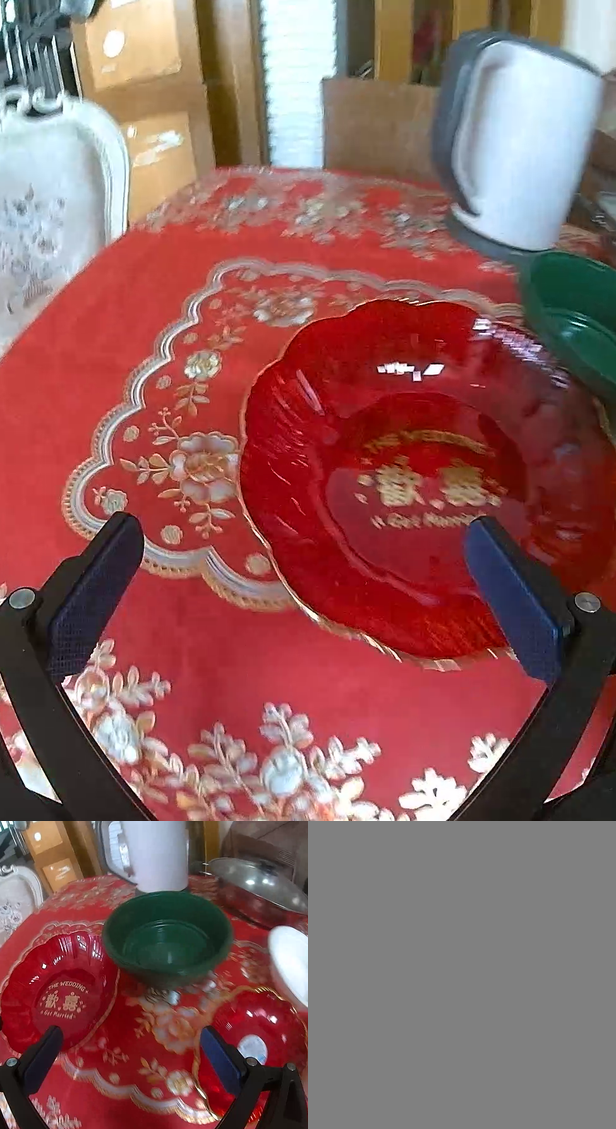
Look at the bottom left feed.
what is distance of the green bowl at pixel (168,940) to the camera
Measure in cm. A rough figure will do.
27
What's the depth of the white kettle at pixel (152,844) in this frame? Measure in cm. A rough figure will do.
24
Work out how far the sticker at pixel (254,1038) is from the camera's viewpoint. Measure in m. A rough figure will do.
0.16
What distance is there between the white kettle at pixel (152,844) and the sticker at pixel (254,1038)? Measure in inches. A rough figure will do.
14
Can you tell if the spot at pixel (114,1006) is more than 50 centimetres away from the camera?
No
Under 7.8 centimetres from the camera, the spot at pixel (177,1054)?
No
